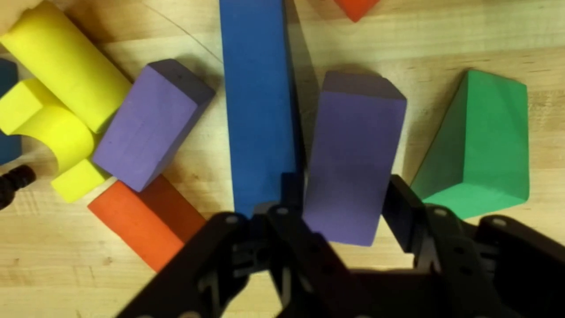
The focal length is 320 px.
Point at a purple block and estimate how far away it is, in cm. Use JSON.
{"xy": [362, 107], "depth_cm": 13.8}
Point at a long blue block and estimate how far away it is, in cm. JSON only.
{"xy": [263, 123], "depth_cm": 17.7}
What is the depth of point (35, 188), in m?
0.268
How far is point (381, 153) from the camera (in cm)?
14.3
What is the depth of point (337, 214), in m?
0.156
